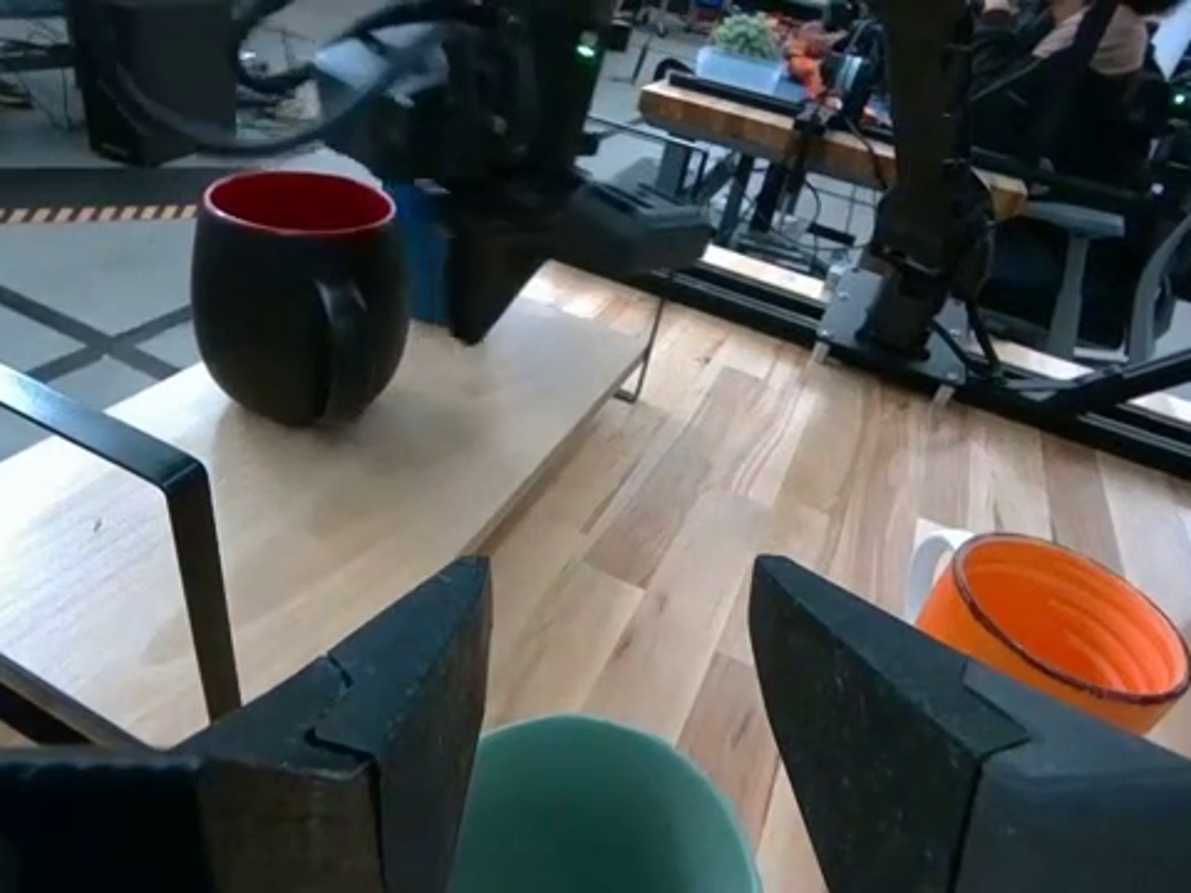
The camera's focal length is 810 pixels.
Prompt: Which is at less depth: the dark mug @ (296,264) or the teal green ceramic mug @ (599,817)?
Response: The teal green ceramic mug

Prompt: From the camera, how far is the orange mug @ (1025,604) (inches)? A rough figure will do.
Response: Roughly 13 in

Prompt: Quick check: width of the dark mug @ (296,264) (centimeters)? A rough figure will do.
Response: Roughly 10 cm

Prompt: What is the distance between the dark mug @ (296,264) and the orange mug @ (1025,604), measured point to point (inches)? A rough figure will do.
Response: Roughly 14 in

